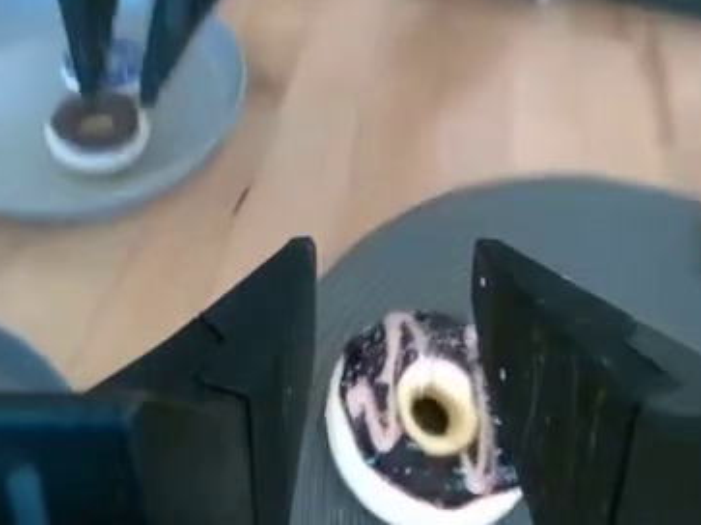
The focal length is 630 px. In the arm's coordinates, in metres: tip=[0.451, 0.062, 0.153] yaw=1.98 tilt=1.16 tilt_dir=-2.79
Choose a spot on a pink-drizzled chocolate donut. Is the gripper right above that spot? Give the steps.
Pink-drizzled chocolate donut: at (425, 468)
Where the gripper would land: below the image
Error right in the image ≈ 0.040 m
Error up in the image ≈ 0.020 m
Image right, in the arm's axes = (cos(yaw), sin(yaw)) = (cos(1.98), sin(1.98)) = (-0.398, 0.917)
Image up, in the arm's axes = (-sin(yaw), cos(yaw)) = (-0.917, -0.398)
Move = error right * image right + error up * image up = 0.040 * (-0.398, 0.917) + 0.020 * (-0.917, -0.398) = (-0.034, 0.029) m
New position = tip + move = (0.451, 0.062) + (-0.034, 0.029) = (0.417, 0.091) m
Distance to move = sqrt((-0.034)^2 + 0.029^2) = 0.045 m
Lined up (within 0.02 m)? 0.045 >= 0.02, so no
